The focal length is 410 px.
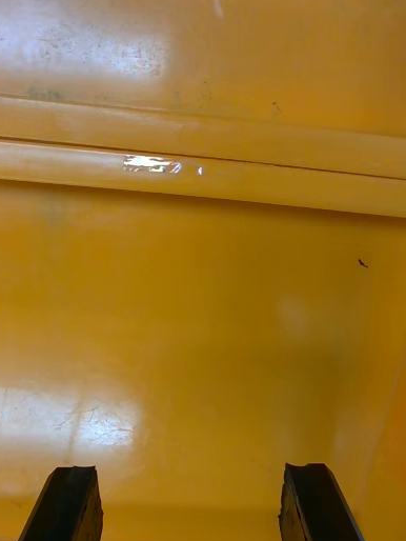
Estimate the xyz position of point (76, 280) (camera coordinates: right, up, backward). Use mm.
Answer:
(-74, -6, -241)

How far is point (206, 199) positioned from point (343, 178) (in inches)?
3.30

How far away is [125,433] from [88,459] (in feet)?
0.113

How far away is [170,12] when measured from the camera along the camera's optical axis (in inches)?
8.12

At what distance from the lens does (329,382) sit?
270 mm

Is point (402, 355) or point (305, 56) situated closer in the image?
point (305, 56)

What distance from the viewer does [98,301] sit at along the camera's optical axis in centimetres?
24.6

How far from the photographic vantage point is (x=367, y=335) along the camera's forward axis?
0.262m

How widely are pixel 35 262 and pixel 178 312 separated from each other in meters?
0.088

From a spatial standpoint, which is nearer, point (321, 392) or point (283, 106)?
point (283, 106)

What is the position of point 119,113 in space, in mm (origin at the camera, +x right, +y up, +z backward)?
(-32, 60, -158)

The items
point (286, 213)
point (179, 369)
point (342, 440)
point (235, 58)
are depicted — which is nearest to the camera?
point (235, 58)

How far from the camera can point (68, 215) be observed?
0.230 meters

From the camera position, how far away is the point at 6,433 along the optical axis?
0.882 ft

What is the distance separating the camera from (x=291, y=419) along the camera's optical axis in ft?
0.909

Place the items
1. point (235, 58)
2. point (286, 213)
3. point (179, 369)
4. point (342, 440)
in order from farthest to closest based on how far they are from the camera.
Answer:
point (342, 440) → point (179, 369) → point (286, 213) → point (235, 58)

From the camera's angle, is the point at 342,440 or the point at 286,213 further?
the point at 342,440

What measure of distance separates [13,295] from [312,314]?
0.181m

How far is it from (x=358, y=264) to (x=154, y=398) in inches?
6.01

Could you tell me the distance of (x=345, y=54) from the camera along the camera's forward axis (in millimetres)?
216

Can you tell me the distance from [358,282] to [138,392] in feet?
0.505

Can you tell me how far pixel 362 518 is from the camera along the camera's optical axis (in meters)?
0.301

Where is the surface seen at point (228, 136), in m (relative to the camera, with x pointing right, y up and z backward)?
(0.010, 0.052, -0.162)
